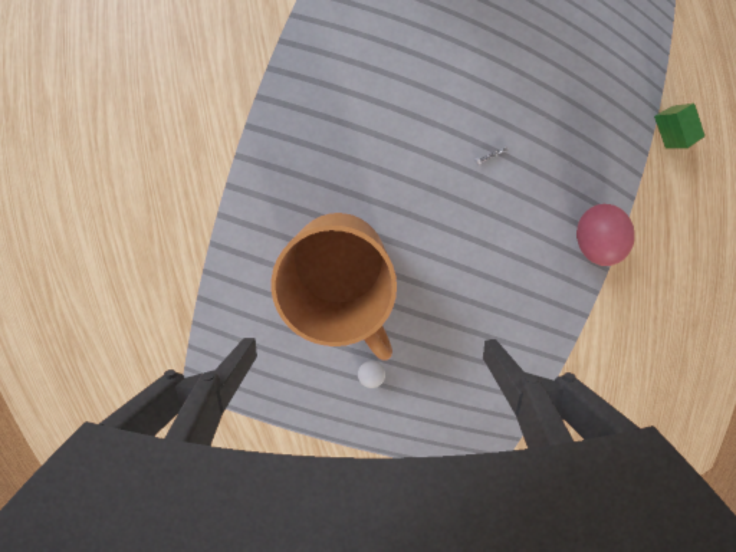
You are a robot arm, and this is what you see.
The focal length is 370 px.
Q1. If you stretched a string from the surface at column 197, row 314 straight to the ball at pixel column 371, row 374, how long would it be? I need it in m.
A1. ~0.170m

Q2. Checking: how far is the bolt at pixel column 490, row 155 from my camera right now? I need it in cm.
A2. Approximately 29.5cm.

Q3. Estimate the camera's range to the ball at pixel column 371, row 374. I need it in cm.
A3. 32.0cm.

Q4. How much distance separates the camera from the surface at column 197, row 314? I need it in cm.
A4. Around 32.5cm.

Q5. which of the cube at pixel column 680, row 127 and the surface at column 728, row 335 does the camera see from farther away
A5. The more distant is the surface at column 728, row 335.

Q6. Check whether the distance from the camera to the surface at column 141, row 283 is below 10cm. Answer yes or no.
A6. no

